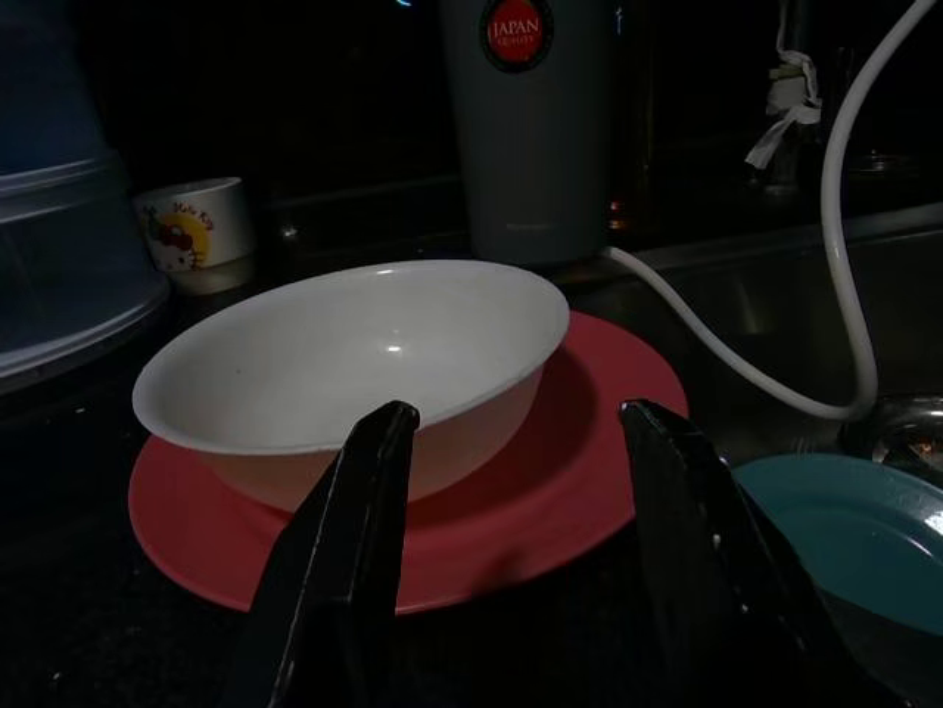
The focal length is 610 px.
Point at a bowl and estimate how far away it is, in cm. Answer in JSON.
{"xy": [263, 387], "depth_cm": 26.0}
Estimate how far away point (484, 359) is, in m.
0.26
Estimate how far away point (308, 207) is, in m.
0.54
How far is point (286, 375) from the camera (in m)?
0.27
